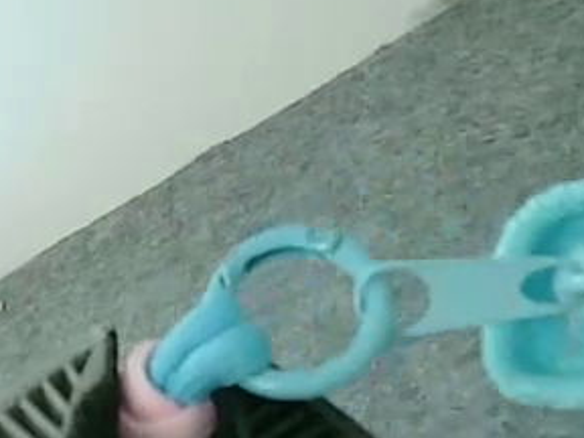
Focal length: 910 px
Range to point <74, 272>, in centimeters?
Approximately 52.4 centimeters.
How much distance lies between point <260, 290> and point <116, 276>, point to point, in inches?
I'd say 4.1 inches.
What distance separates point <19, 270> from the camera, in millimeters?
It's roughly 555 millimeters from the lens.
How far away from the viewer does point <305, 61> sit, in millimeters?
Somewhere near 496 millimeters.
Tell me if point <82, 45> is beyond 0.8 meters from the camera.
no
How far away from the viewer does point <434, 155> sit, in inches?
17.0 inches.
